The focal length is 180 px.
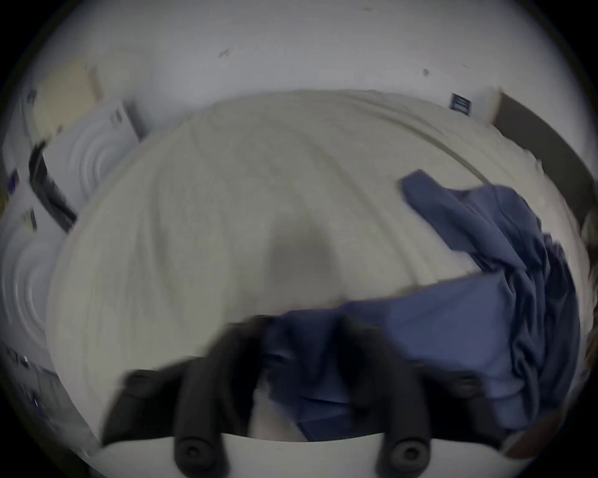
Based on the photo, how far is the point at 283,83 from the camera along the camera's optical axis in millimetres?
611

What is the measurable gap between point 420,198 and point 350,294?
0.116 meters

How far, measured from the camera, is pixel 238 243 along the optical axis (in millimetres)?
147

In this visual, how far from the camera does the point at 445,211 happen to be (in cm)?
12.8

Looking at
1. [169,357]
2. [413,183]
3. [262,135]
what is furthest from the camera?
[262,135]

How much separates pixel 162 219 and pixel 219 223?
96mm

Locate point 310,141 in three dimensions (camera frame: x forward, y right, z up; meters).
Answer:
(0.231, 0.017, 0.141)

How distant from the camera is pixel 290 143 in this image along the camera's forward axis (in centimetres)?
23.4

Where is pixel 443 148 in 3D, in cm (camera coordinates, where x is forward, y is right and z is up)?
(21.1, 24.6, 15.7)

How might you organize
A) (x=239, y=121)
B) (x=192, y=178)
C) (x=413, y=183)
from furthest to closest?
(x=239, y=121), (x=192, y=178), (x=413, y=183)

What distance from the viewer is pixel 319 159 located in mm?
202

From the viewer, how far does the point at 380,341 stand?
2.65 inches

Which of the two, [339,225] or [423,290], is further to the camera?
[339,225]

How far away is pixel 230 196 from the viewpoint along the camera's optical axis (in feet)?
0.596

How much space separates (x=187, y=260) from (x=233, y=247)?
49mm

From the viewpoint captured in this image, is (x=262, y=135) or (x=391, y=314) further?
(x=262, y=135)

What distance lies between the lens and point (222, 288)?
0.126 metres

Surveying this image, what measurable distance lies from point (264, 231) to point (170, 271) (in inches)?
3.95

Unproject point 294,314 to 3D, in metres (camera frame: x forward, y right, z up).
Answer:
(0.110, -0.003, -0.050)

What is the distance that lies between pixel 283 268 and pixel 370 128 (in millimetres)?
274

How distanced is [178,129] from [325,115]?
52.9 centimetres

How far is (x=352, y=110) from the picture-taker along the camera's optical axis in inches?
12.19

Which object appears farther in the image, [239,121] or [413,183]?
[239,121]
